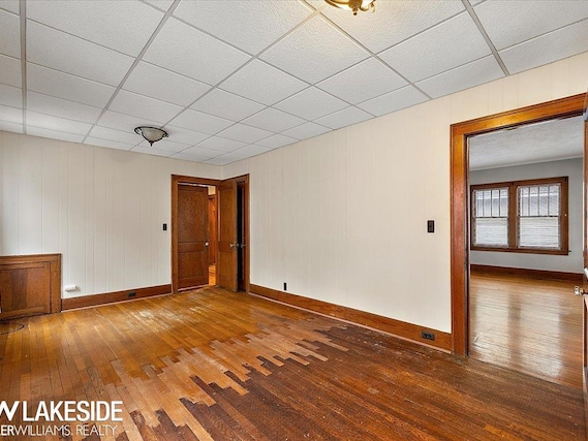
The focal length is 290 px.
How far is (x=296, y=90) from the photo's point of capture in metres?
2.92

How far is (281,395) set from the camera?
7.48 feet

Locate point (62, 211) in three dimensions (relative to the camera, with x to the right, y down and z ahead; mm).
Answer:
(-3632, -146, 4604)

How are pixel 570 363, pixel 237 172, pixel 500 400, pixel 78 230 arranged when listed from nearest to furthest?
pixel 500 400
pixel 570 363
pixel 78 230
pixel 237 172

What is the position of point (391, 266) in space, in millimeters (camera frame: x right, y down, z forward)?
(1160, 556, 3498)

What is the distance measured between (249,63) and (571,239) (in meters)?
8.23

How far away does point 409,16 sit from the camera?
1.89 meters

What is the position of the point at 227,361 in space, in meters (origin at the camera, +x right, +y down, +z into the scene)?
(-0.64, 1.36, 2.83)

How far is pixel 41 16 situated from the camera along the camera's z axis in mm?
1850

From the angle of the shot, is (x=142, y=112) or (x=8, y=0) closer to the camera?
(x=8, y=0)

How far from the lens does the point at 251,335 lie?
3.51 meters

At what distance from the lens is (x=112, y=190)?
16.7ft

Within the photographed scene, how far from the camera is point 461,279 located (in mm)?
2931

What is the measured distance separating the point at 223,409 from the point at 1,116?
4261mm

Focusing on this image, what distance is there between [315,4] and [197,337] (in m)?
3.42

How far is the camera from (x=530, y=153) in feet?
20.3

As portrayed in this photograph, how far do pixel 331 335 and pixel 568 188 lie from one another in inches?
279

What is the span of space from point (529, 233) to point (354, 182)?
6273mm

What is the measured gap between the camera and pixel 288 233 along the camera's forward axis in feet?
16.1

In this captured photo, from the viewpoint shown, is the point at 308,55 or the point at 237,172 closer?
the point at 308,55

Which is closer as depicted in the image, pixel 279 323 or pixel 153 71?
pixel 153 71

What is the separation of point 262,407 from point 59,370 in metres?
2.01

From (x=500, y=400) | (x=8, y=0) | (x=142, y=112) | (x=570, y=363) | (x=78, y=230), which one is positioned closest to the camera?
(x=8, y=0)
